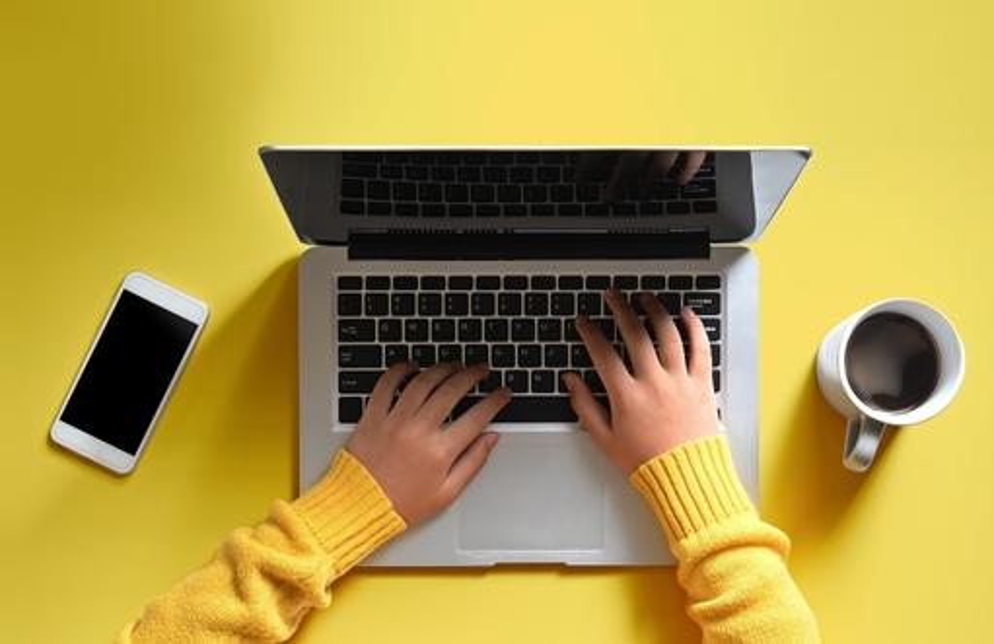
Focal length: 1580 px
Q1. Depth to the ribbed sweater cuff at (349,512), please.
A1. 107.7 centimetres

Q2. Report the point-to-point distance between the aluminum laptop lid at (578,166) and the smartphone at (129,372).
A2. 34.8 centimetres

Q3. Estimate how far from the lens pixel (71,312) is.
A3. 110.7 centimetres

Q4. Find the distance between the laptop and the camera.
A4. 108.4 centimetres

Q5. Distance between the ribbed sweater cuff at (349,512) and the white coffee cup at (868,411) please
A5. 35.4 centimetres

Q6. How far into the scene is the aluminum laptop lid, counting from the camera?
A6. 100.4 centimetres

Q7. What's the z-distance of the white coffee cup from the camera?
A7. 103.8 centimetres

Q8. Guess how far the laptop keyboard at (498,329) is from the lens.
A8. 108.4 centimetres

